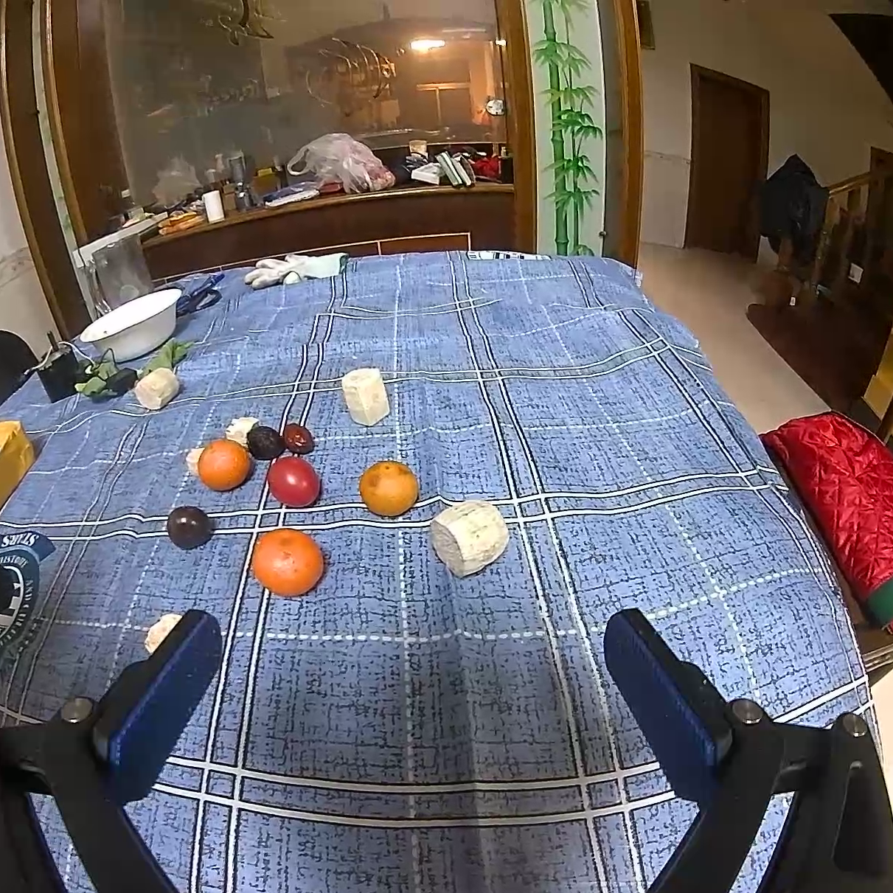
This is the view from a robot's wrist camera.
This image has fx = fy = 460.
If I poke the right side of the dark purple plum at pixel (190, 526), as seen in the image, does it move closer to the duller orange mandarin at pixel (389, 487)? No
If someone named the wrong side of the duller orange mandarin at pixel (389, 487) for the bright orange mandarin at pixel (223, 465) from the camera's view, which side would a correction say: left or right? Left
